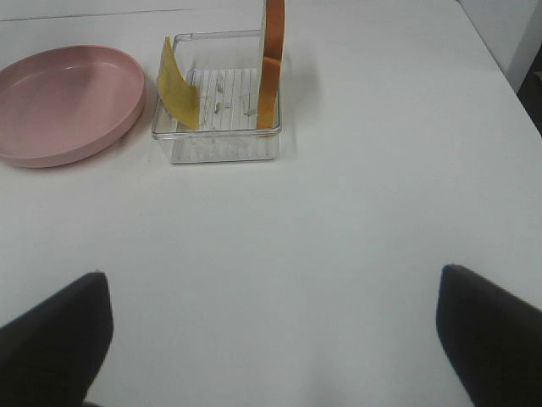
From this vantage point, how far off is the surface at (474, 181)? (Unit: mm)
424 millimetres

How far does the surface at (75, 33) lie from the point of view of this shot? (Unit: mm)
654 millimetres

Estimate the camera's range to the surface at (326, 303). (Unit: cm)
35.1 centimetres

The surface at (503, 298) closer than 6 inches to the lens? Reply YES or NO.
YES

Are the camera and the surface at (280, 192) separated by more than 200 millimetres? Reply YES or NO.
YES

